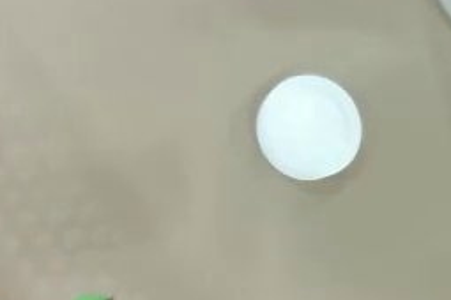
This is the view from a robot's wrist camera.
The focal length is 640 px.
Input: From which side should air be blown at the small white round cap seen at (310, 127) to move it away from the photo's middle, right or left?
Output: left
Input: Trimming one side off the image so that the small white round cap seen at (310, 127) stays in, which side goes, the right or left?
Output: left
